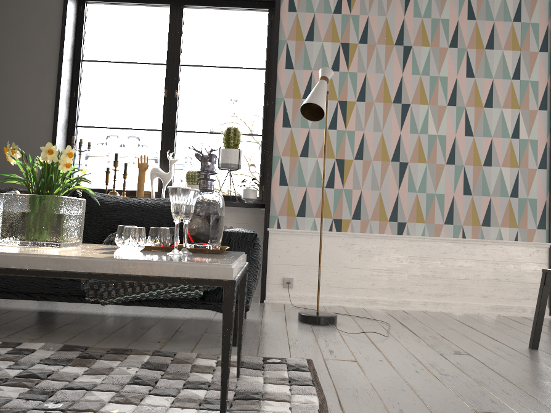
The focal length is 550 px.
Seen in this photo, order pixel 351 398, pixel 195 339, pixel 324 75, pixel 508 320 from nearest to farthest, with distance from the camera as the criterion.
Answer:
1. pixel 351 398
2. pixel 195 339
3. pixel 324 75
4. pixel 508 320

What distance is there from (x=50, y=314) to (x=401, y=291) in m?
2.63

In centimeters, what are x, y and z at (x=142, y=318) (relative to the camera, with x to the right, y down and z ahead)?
(-83, 70, 344)

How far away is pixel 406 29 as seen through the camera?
453 cm

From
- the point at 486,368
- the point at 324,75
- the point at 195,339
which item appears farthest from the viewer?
the point at 324,75

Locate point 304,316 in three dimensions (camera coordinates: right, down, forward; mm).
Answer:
(188, 709, 3562)

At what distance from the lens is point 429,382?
2.34 m

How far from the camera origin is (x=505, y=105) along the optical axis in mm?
4506

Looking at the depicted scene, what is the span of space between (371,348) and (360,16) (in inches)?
112

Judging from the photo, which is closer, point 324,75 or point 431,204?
point 324,75

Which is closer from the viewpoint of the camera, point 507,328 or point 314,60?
point 507,328

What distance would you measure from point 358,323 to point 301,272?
885 mm

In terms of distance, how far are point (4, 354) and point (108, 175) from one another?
2475mm

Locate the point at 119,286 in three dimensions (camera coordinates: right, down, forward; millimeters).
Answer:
(-766, 392, 2692)

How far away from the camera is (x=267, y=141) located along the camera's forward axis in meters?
4.69

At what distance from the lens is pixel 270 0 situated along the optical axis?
470cm

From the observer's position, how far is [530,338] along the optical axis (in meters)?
3.16

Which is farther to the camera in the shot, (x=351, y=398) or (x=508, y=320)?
(x=508, y=320)

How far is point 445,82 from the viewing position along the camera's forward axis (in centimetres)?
451

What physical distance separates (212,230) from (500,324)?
9.10 feet

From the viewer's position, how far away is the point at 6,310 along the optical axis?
3428mm

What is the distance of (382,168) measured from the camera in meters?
4.49

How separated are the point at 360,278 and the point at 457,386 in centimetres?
216
